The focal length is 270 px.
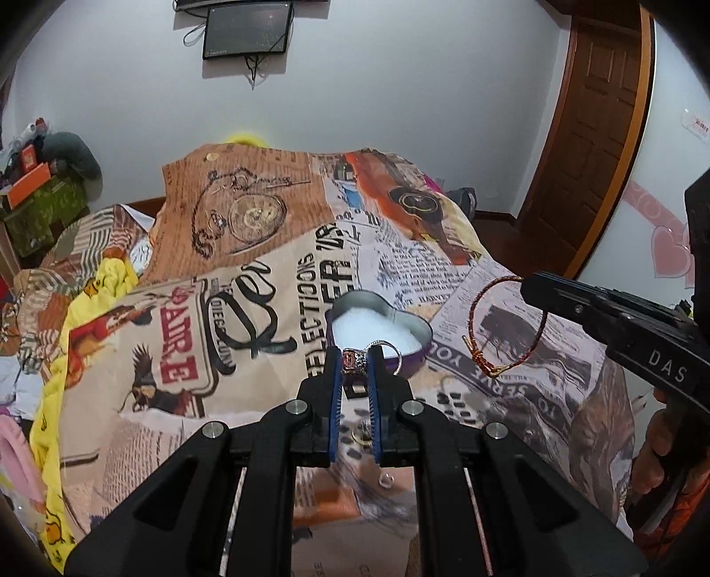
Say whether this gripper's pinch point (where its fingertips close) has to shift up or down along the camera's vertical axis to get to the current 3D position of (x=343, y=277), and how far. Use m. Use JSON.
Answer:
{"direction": "up", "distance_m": 0.046}

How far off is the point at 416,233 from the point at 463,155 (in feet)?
4.34

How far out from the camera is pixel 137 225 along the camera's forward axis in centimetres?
68.6

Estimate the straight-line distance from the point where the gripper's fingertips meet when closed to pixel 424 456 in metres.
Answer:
0.07

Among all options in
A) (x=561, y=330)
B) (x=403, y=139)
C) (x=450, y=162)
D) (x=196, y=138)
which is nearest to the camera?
(x=561, y=330)

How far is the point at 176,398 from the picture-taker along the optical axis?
0.19 metres

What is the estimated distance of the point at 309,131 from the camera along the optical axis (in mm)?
1251

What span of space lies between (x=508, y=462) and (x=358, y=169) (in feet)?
2.67

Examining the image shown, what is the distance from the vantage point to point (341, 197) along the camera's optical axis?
1.918ft

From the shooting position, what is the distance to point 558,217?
61.70 inches

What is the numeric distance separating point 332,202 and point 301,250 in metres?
0.23

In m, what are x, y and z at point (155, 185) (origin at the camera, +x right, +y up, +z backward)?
(-1.107, 0.552, -1.129)

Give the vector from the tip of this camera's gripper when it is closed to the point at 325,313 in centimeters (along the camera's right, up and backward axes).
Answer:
(-3.4, 0.4, -17.3)

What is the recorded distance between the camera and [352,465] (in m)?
0.16

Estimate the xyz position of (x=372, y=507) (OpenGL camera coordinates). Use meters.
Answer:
(0.011, -0.144, -0.134)

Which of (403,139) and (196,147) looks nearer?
(196,147)

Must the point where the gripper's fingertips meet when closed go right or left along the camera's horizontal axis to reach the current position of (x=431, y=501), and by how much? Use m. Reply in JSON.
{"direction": "right", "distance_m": 0.017}

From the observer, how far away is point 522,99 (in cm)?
131.8

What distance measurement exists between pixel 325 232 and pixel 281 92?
3.645 ft

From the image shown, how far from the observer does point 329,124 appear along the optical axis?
49.26 inches

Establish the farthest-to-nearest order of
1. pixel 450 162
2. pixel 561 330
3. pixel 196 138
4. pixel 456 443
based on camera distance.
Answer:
pixel 450 162 > pixel 196 138 > pixel 561 330 > pixel 456 443

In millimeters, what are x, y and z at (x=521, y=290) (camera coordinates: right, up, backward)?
(95, -3, -136)

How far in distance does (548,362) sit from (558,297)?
0.631 ft

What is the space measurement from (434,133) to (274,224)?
1.36m

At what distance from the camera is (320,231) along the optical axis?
44.7 centimetres

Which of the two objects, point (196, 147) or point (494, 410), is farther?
point (196, 147)
